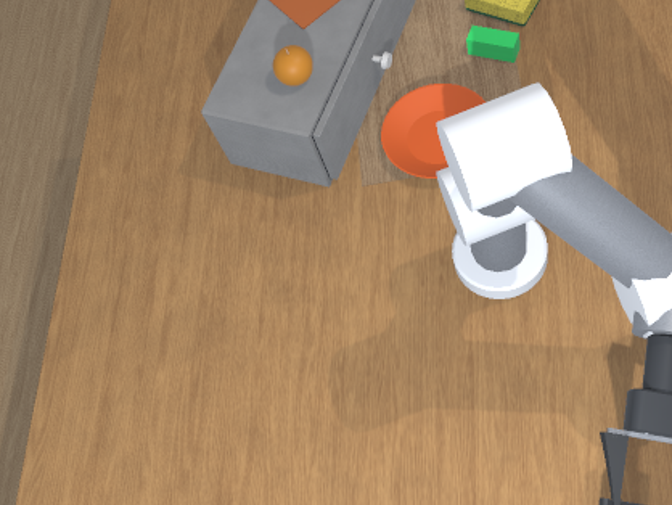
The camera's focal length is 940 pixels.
> How far back from the lens is point <540, 401>? I need it in m. Digits only.
1.30
> Find the distance between point <648, 177> and the camera. I need it in m. Digits only.
1.42
> Is point <2, 336> nearer to the point the photo was taken from than point <413, 135>? (Y/N)
N
> Which is further into the scene, point <492, 105> or point <524, 336>?
point <524, 336>
> Could you estimate how far point <598, 250> is from the camera? I need it in m. Digits only.
1.06
> Point <648, 177> and point <2, 336>: distance? I need it in m. Digits only.
1.63
